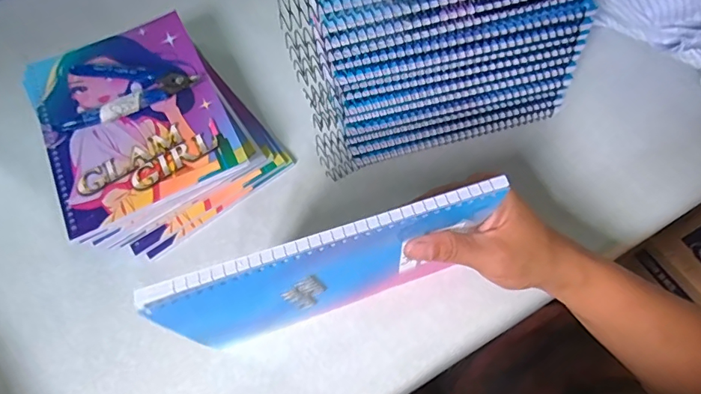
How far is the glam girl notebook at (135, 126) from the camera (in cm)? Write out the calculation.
Edge pixels: (56, 194), (235, 121)
Physical size ≈ 16.7 cm
Size in pixels = √((235 − 56)² + (194 − 121)²) = 193 px
Focal length ≈ 470 px
Distance from the camera = focal length × physical size ÷ size in pixels = 470 × 16.7 ÷ 193 = 40.7 cm
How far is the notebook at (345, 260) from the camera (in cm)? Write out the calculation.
Edge pixels: (139, 313), (505, 196)
Physical size ≈ 23.2 cm
Size in pixels = √((505 − 139)² + (313 − 196)²) = 384 px
Distance from the camera = focal length × physical size ÷ size in pixels = 470 × 23.2 ÷ 384 = 28.4 cm
